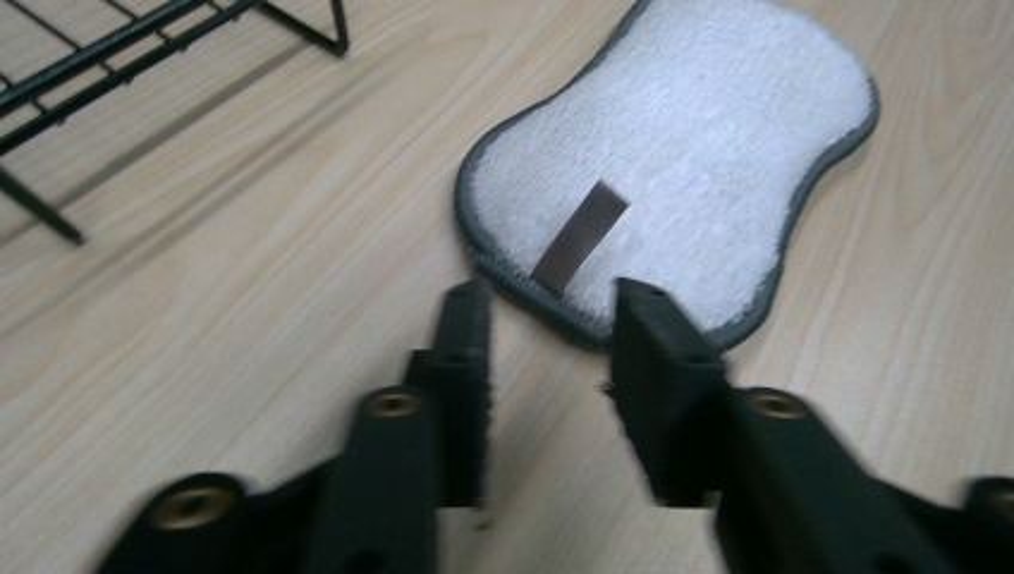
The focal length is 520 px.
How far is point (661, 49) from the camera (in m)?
0.182
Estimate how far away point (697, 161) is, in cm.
15.7
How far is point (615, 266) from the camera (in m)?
0.140
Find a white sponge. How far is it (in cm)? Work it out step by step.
Location: (721, 104)
Edge pixels: (553, 98), (788, 232)
Span in pixels = sqrt((788 - 553)**2 + (232 - 98)**2) = 271 px
True span ~ 8.4 cm
Distance = focal length * true span / span in pixels = 520 * 8.4 / 271 = 16.1 cm
